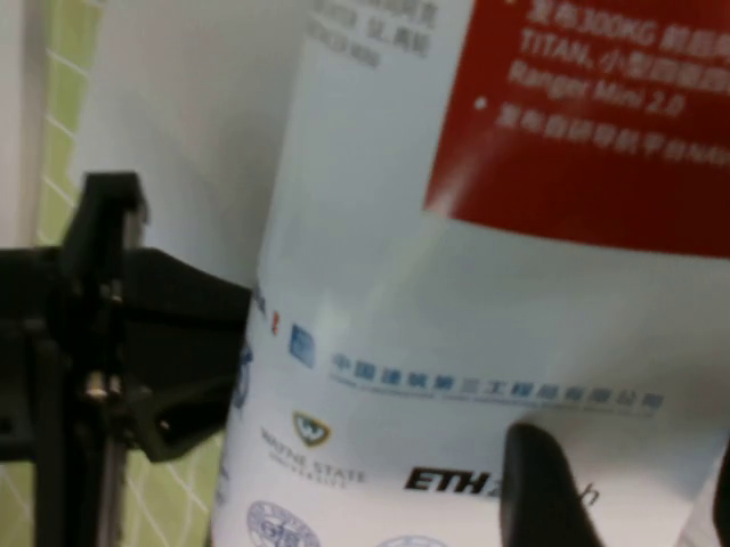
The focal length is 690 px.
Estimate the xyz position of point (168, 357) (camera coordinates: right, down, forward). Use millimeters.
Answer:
(-57, 20, 205)

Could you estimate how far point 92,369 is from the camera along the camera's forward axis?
7.94 inches

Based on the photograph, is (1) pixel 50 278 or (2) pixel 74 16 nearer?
(1) pixel 50 278

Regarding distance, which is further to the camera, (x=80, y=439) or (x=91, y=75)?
(x=91, y=75)

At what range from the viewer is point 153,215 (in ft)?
1.202

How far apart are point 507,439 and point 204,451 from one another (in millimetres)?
249

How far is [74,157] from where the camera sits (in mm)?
443

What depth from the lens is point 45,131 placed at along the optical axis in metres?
0.482

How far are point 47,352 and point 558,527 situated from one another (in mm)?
156

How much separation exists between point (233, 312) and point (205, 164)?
0.134 meters

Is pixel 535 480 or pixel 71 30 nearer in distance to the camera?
pixel 535 480

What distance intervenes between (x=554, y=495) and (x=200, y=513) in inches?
11.08

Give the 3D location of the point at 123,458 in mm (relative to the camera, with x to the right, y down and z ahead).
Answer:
(-76, 54, 223)

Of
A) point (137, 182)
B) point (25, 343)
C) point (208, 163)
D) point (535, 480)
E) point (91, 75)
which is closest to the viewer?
point (535, 480)

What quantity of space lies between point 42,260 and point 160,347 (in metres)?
0.043

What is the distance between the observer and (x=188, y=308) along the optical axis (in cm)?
21.2

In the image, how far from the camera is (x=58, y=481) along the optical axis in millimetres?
191

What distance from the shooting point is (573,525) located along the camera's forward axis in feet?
0.278

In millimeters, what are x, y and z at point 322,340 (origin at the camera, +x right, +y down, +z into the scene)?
(-8, 10, 140)

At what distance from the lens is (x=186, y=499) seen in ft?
1.142

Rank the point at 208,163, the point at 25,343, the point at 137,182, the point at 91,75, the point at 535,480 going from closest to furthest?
the point at 535,480
the point at 25,343
the point at 137,182
the point at 208,163
the point at 91,75

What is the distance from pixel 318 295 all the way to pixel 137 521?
304 mm

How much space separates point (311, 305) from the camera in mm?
140
